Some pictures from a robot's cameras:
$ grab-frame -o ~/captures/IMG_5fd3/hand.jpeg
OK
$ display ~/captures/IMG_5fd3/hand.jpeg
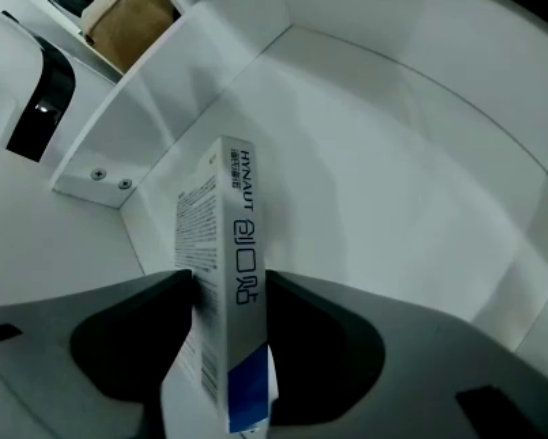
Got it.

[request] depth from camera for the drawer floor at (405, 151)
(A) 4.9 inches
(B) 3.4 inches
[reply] (A) 4.9 inches
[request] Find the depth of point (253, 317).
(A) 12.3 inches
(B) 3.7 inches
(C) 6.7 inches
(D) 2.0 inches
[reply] (B) 3.7 inches
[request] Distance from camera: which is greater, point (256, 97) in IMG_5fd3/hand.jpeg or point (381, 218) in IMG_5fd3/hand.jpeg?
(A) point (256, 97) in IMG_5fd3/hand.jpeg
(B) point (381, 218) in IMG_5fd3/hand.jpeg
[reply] (A) point (256, 97) in IMG_5fd3/hand.jpeg
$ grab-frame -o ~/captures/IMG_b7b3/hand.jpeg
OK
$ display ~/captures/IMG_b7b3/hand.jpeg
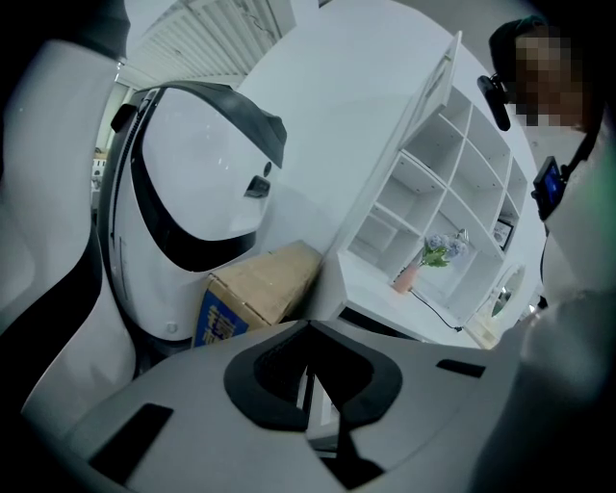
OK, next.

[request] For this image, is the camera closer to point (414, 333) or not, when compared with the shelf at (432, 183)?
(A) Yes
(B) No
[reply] (A) Yes
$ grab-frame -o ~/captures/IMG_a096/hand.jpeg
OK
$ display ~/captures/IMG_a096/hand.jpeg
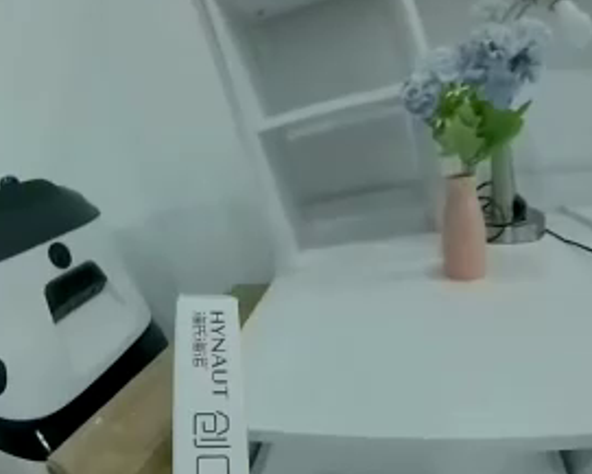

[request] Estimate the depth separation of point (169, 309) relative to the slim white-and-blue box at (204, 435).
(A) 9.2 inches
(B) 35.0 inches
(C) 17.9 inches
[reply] (B) 35.0 inches
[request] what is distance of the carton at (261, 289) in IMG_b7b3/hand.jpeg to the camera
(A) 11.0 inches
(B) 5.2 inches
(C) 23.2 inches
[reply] (A) 11.0 inches
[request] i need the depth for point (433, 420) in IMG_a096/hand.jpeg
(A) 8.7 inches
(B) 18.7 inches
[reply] (A) 8.7 inches
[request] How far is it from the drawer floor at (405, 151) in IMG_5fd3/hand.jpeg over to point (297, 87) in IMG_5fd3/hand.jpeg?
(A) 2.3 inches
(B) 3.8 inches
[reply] (B) 3.8 inches
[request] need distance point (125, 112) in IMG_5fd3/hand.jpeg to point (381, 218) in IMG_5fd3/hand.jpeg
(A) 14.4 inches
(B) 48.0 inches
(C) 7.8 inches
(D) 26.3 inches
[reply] (C) 7.8 inches
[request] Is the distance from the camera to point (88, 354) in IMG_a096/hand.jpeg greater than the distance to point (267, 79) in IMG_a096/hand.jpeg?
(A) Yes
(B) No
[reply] (B) No
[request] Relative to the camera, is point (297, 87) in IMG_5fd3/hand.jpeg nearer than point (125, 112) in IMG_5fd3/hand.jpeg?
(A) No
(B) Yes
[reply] (A) No
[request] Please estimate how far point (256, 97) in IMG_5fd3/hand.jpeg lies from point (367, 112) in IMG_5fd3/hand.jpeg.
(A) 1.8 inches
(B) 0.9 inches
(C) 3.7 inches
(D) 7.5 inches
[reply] (C) 3.7 inches
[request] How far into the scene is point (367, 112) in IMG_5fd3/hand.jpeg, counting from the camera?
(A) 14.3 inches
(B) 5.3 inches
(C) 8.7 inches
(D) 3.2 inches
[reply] (B) 5.3 inches
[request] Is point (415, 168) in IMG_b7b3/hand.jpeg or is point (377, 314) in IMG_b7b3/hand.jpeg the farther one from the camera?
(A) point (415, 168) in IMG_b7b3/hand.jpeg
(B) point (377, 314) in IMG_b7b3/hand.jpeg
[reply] (A) point (415, 168) in IMG_b7b3/hand.jpeg
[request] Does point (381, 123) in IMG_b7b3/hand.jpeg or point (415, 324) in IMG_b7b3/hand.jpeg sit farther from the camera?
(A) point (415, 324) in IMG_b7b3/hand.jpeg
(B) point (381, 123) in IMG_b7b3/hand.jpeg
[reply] (B) point (381, 123) in IMG_b7b3/hand.jpeg
